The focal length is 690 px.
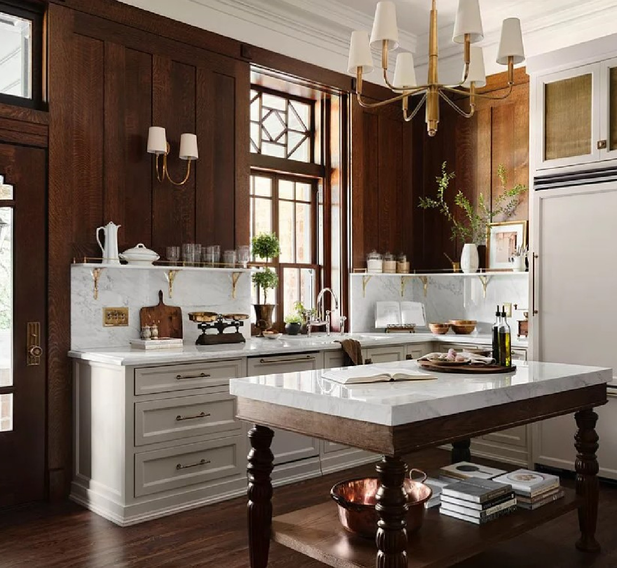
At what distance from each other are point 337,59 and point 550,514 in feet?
13.8

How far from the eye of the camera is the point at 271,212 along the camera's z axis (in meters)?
5.86

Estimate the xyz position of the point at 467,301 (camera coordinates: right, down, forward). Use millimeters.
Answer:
(1457, 161, 6312)

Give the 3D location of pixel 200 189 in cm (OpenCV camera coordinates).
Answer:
(-79, -69, 504)

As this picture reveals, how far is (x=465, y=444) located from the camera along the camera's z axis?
3879 mm

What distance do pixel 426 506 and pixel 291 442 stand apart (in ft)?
5.54

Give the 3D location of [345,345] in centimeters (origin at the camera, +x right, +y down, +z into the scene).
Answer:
(26, 44, 495)

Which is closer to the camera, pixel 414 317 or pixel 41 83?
pixel 41 83

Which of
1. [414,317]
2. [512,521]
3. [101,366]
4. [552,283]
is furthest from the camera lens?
[414,317]

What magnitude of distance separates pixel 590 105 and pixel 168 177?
293 centimetres

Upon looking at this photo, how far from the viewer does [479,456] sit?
5453 mm

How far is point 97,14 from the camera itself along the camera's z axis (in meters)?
4.50

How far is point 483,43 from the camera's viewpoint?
609 cm

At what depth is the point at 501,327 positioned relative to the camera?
10.4 ft

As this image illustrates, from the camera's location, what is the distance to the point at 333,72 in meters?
5.95

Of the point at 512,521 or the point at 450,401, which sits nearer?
the point at 450,401

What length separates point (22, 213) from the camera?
420cm

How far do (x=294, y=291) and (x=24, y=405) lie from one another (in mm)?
2540

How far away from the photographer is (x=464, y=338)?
5.55 meters

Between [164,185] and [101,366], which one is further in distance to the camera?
[164,185]

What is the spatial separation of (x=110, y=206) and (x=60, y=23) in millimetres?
1170

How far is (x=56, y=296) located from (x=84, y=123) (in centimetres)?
113

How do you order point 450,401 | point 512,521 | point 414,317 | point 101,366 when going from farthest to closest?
point 414,317 > point 101,366 > point 512,521 > point 450,401
